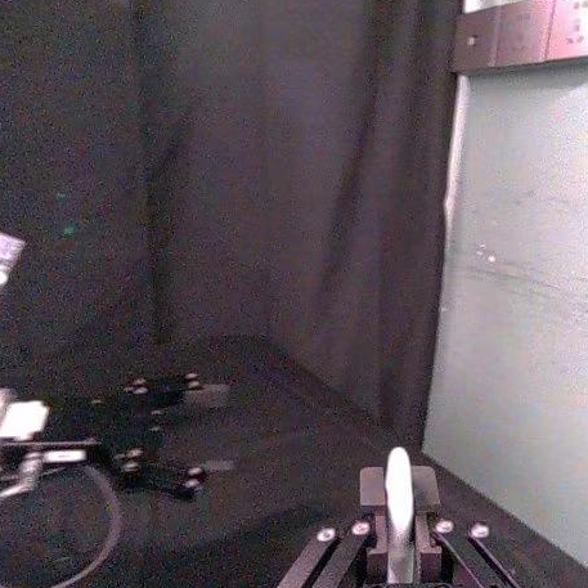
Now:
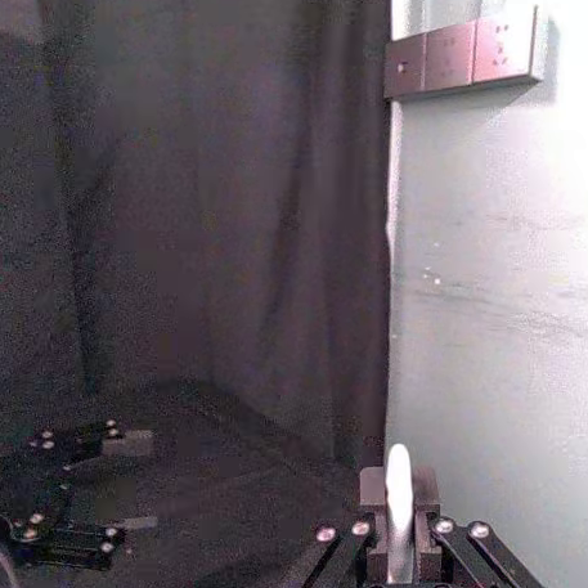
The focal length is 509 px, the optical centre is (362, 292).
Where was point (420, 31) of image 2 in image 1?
[494, 4]
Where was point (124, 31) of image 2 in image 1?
[205, 0]
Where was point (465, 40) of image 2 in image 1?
[540, 15]
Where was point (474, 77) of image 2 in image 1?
[547, 55]
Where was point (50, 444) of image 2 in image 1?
[144, 390]
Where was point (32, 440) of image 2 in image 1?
[128, 385]
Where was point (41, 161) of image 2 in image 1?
[125, 125]
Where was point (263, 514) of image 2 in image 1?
[316, 466]
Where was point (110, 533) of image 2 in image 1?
[195, 471]
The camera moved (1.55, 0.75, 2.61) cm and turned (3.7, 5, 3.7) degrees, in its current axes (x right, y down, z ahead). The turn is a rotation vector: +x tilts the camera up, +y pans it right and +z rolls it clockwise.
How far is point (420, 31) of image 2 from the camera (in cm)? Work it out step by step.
Match in image 1: (494, 4)
Lens distortion: small
With the camera's turn undone = (494, 4) rotated by (-3.7, -5, -3.7) degrees = (427, 44)
Parallax in y = 44 - 31 = 13 px
Pixels from centre = 44 - 292 = -248 px
Depth = (focal length * move down - pixels from centre * move ahead) / parallax = (509 * 0.75 - (-248) * 2.61) / 13 = (381.75 - (-647.28)) / 13 = 1029.03 / 13 = 79.2 cm
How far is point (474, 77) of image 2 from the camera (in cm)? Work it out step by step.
Match in image 1: (547, 55)
Lens distortion: small
With the camera's turn undone = (547, 55) rotated by (-3.7, -5, -3.7) degrees = (480, 90)
Parallax in y = 90 - 77 = 13 px
Pixels from centre = 90 - 292 = -202 px
Depth = (focal length * move down - pixels from centre * move ahead) / parallax = (509 * 0.75 - (-202) * 2.61) / 13 = (381.75 - (-527.22)) / 13 = 908.97 / 13 = 69.9 cm
